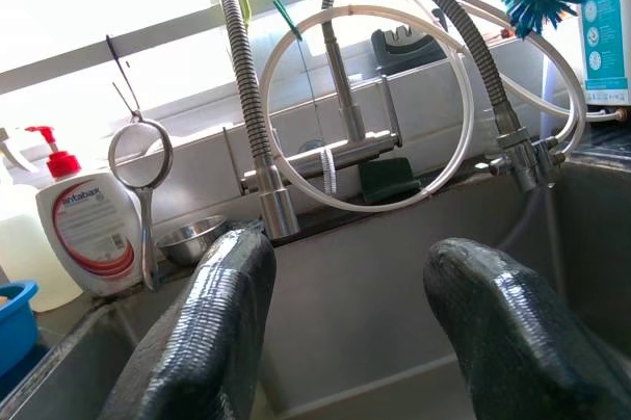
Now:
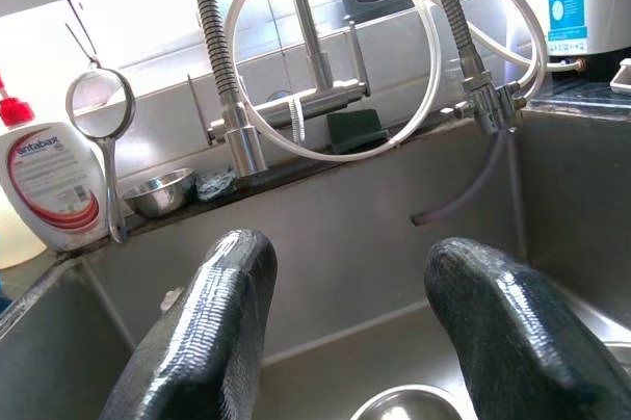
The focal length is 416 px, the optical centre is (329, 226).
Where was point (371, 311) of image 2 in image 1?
[402, 363]
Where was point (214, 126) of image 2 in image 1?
[247, 176]
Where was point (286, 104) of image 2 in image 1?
[318, 155]
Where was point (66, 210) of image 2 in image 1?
[103, 257]
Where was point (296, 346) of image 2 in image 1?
[324, 397]
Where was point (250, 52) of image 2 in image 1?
[283, 103]
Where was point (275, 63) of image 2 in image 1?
[308, 114]
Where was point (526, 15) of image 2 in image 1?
[562, 68]
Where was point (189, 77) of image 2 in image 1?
[224, 129]
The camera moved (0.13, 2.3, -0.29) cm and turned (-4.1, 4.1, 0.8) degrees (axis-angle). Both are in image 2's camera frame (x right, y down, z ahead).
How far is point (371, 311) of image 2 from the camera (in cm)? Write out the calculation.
In image 1: (402, 363)
Lens distortion: small
With the camera's turn undone = (402, 363) rotated by (4.1, -4.1, -0.8) degrees = (372, 329)
Parallax in y = 329 − 311 = 18 px
Pixels from centre = 329 − 226 = 103 px
Depth = (focal length × move down − pixels from centre × move ahead) / parallax = (416 × 2.3 − 103 × (-0.29)) / 18 = (956.8 − (-29.87)) / 18 = 986.67 / 18 = 54.8 cm
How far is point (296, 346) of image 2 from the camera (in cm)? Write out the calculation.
In image 1: (324, 397)
Lens distortion: small
With the camera's turn undone = (324, 397) rotated by (4.1, -4.1, -0.8) degrees = (297, 364)
Parallax in y = 364 − 346 = 18 px
Pixels from centre = 364 − 226 = 138 px
Depth = (focal length × move down − pixels from centre × move ahead) / parallax = (416 × 2.3 − 138 × (-0.29)) / 18 = (956.8 − (-40.02)) / 18 = 996.82 / 18 = 55.4 cm
